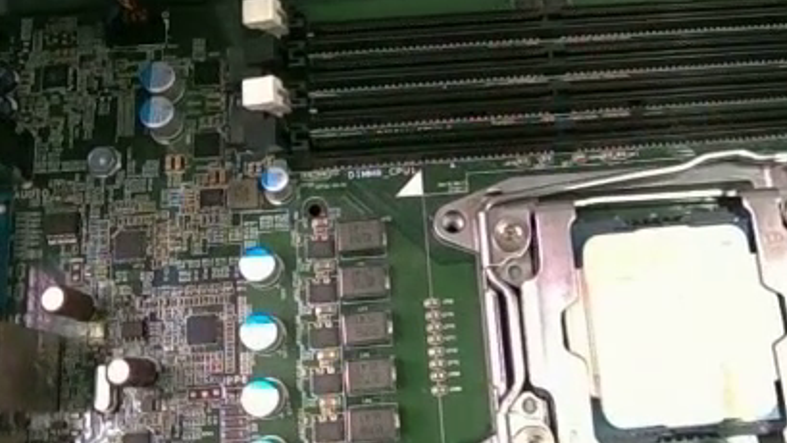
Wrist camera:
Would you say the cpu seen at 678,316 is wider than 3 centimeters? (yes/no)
yes
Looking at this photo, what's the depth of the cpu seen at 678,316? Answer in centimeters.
16.8 centimeters
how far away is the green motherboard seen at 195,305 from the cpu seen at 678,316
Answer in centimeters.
10.8 centimeters
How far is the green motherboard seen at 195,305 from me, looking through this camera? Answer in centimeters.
17.3 centimeters
